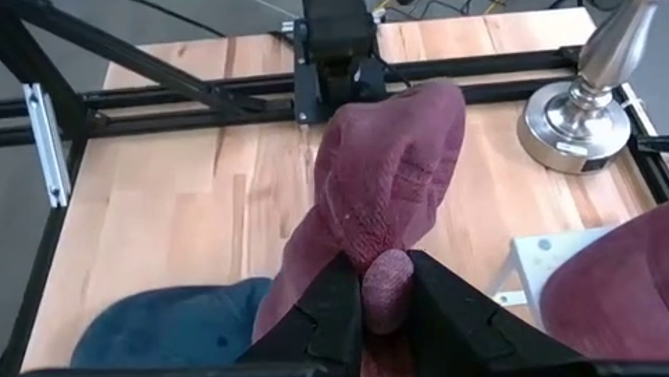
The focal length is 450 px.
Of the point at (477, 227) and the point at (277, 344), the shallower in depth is the point at (277, 344).
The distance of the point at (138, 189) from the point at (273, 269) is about 22 centimeters.
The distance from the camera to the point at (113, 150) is 63 centimeters.
